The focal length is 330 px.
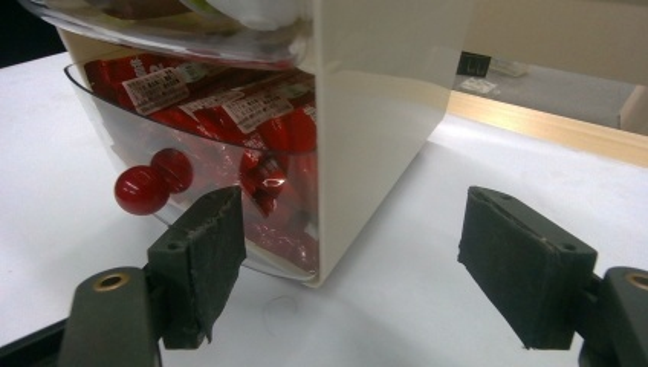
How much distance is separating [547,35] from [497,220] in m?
1.561

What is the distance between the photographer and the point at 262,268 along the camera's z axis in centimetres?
14.7

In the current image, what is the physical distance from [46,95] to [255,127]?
11.79 inches

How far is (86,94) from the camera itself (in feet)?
0.435

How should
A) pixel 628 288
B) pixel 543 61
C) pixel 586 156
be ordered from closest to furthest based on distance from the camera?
pixel 628 288, pixel 586 156, pixel 543 61

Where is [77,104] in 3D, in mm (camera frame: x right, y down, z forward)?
(-215, -69, 288)

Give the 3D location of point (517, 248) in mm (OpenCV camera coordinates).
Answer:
(43, 14, 73)

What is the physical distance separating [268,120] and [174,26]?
0.129 feet

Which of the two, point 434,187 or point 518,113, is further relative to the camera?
point 518,113

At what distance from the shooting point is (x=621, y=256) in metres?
0.162

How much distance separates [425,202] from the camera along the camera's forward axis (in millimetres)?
191

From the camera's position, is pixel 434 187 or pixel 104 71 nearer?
pixel 104 71

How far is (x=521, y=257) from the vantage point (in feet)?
0.236

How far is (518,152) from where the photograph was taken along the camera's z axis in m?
0.230

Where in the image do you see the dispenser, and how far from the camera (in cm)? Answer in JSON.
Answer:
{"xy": [375, 115], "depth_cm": 11.3}

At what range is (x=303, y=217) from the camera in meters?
0.111

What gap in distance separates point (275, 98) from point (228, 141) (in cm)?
2.7

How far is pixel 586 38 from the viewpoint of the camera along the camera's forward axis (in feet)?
3.933
